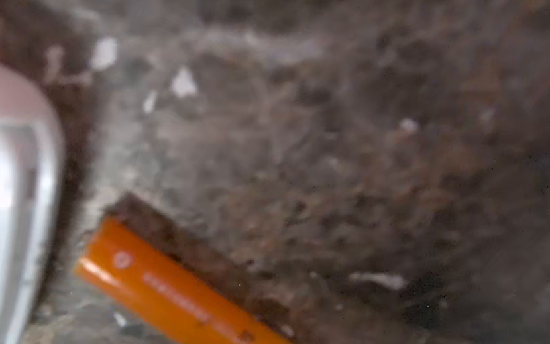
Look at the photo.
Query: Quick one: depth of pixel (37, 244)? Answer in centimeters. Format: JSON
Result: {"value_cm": 5.9}
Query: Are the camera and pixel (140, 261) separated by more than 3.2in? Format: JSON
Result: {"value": false}
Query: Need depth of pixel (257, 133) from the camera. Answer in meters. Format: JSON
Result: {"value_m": 0.067}
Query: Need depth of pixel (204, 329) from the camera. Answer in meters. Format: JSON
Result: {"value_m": 0.066}
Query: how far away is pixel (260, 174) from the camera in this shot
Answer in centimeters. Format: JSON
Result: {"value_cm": 6.9}
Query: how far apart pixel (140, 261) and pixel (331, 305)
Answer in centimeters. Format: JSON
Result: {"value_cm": 3.2}
